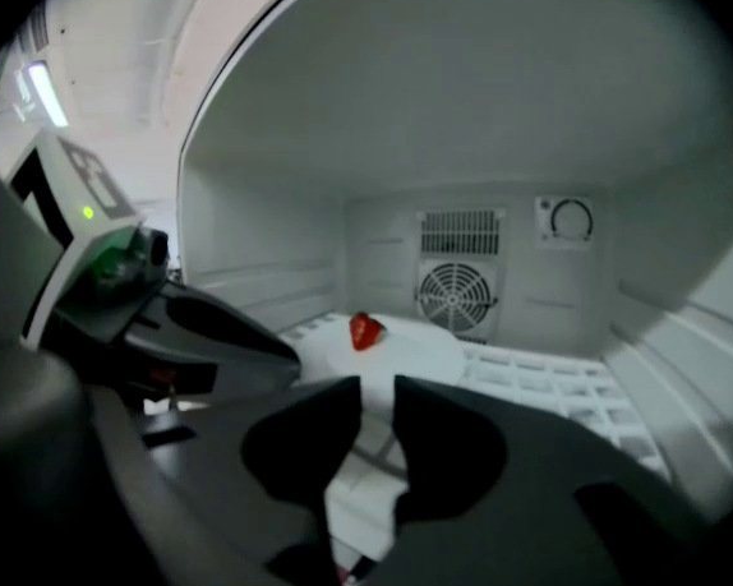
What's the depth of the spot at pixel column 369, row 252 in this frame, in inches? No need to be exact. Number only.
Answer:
10
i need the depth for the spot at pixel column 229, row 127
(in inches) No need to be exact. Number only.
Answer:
3
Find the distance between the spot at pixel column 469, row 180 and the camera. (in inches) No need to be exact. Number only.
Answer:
7
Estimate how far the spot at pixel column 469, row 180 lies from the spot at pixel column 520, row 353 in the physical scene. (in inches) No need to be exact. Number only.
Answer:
7
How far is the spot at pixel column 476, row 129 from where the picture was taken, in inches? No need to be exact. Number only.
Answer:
3
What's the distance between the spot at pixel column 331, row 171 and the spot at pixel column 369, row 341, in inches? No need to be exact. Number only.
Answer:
7
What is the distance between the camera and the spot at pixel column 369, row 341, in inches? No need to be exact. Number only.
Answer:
7
